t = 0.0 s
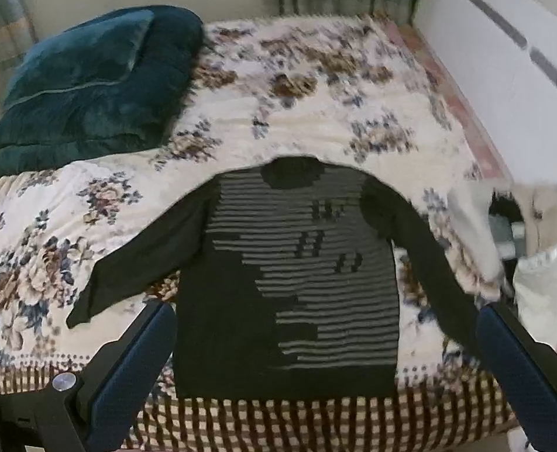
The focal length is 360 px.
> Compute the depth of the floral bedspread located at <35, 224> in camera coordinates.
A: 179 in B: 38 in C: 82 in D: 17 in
B: 38 in
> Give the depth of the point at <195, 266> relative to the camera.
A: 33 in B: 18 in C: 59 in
A: 33 in
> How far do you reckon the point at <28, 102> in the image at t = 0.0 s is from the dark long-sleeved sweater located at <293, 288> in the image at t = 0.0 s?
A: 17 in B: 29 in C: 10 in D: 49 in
D: 49 in
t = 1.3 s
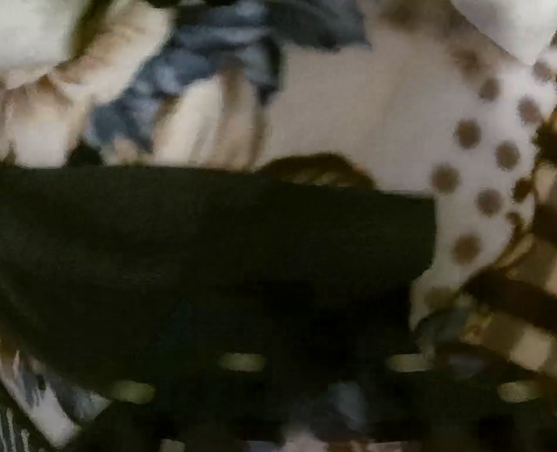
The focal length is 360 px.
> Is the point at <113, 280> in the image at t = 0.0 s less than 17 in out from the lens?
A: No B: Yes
A: No
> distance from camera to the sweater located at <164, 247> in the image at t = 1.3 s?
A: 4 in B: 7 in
A: 4 in
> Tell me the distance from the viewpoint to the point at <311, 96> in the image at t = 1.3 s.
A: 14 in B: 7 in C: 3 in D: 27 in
C: 3 in
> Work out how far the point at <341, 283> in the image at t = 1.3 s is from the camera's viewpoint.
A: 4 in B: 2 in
A: 4 in
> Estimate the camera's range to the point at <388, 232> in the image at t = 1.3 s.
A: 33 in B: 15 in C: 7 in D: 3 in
D: 3 in
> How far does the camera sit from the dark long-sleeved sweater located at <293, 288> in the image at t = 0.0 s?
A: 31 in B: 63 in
A: 31 in
